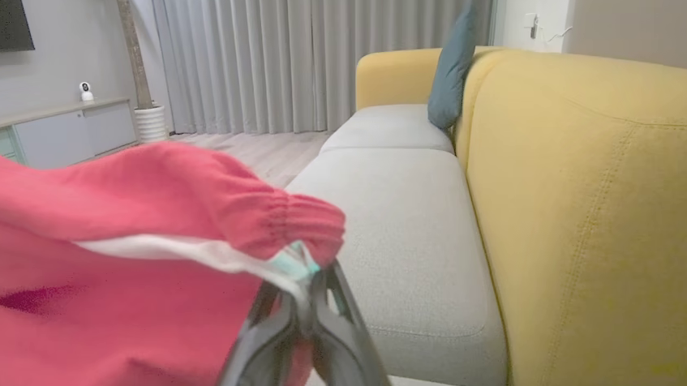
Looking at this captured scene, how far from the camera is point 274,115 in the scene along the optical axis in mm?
3950

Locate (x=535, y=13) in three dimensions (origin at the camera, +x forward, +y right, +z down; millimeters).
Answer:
(2057, 900, -843)

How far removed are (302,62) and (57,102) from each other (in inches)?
79.83

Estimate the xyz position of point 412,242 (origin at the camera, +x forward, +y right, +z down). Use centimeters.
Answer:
(83.1, 13.9, 10.3)

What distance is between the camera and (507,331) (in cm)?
64.7

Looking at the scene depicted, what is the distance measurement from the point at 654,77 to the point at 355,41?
10.738ft

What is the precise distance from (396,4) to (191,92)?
2.107m

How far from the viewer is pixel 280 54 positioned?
375.7cm

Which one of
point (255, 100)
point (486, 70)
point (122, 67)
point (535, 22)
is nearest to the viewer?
point (486, 70)

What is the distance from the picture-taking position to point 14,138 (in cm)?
206.0

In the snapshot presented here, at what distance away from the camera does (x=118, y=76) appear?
333.4 cm

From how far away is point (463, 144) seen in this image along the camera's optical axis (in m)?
1.634

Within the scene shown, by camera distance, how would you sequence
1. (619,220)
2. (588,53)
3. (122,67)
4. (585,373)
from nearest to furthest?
(619,220)
(585,373)
(588,53)
(122,67)

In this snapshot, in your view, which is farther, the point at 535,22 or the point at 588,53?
the point at 535,22

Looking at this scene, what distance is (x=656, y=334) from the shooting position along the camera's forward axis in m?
0.465

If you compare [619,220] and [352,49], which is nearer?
[619,220]

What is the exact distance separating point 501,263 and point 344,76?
3.227m

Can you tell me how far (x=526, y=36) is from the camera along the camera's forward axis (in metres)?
2.207

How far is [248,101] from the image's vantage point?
3950 mm

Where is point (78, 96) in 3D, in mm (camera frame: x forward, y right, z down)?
(2918, -2022, -749)

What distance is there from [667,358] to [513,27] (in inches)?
96.36

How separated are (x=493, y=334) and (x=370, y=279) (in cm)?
21.1

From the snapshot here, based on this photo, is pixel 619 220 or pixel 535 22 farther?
pixel 535 22
